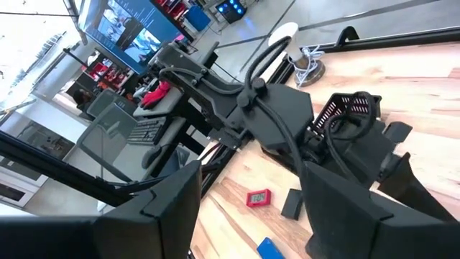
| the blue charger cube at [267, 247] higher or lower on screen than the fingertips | lower |
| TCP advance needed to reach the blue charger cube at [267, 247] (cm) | 26.4 |
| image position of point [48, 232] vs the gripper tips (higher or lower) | lower |
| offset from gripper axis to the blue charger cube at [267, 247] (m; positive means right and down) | 0.065, 0.334 |
